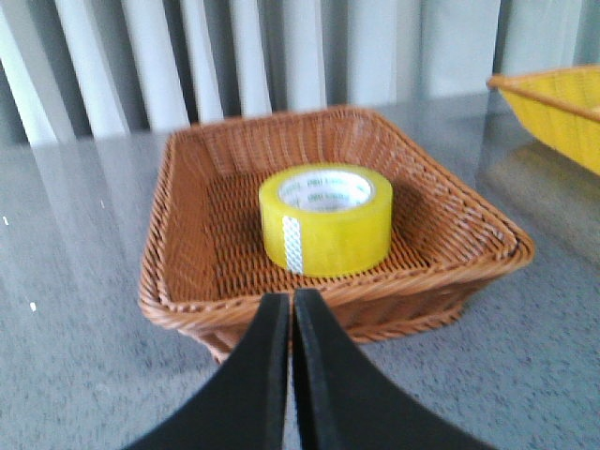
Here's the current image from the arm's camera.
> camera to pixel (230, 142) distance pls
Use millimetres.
about 527 mm
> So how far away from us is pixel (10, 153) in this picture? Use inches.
about 26.2 in
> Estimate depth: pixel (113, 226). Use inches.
about 18.3 in
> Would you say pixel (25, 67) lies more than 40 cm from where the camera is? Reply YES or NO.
YES
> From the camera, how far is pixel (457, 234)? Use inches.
about 13.6 in
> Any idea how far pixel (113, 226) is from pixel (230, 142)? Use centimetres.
about 15.5 cm
